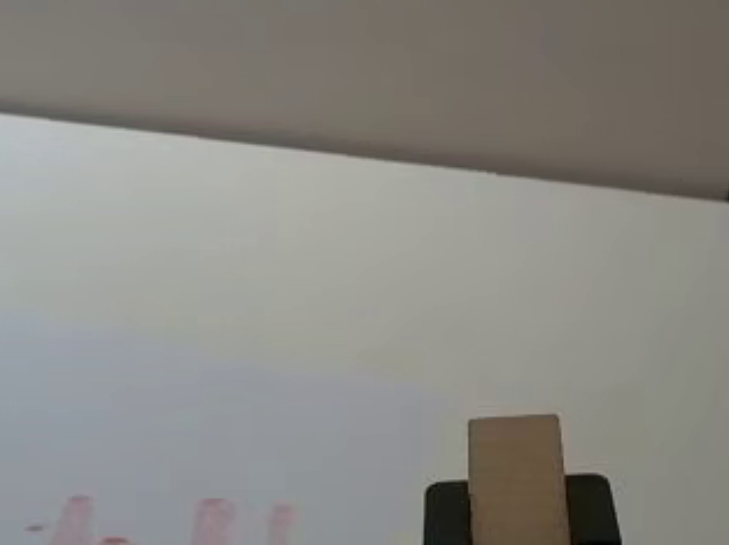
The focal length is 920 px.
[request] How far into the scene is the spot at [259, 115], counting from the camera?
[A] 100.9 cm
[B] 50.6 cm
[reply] [B]
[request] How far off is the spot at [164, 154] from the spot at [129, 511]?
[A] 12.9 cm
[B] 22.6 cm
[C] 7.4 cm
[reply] [B]
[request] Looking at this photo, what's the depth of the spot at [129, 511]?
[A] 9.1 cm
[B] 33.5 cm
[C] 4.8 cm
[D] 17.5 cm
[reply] [B]
